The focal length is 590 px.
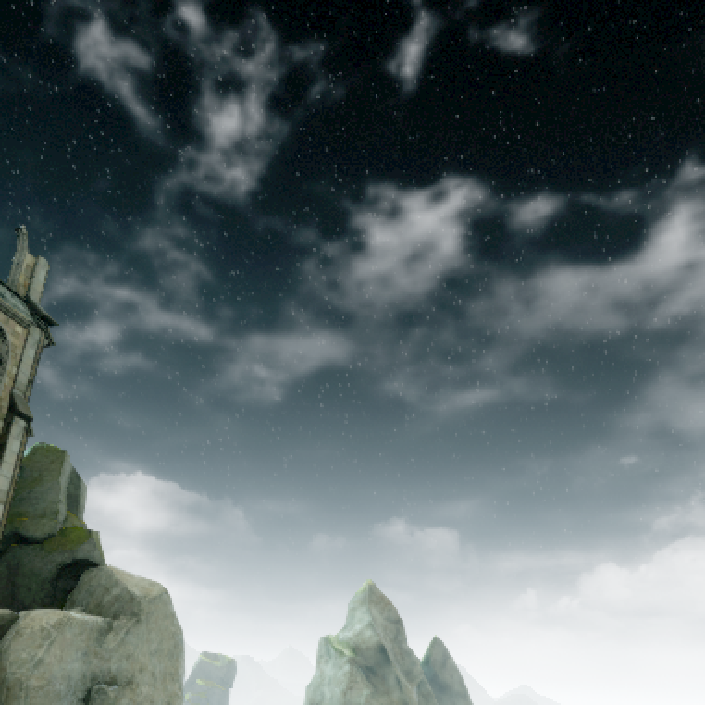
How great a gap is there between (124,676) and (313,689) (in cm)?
5035

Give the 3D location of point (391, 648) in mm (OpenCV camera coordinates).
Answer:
(4061, 33352, 64627)

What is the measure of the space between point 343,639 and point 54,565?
49.1m

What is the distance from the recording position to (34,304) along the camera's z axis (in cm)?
2555

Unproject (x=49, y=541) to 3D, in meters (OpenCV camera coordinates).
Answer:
(-13.27, 8.30, 23.54)

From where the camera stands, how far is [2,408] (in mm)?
22695

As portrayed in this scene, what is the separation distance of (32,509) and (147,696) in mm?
10269

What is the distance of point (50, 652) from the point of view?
16543 mm

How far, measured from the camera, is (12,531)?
23.2 metres

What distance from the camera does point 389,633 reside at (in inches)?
2595

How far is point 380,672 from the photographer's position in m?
60.8

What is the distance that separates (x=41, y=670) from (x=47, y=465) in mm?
12201

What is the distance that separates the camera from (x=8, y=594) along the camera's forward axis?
21.9m

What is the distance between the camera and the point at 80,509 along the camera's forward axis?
27.0m

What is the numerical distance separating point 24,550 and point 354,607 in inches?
2025

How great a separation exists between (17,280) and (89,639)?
16.4 metres

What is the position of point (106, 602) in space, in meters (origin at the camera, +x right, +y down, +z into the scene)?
(-9.56, 9.75, 21.03)

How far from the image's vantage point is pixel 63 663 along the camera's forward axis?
16.9 metres
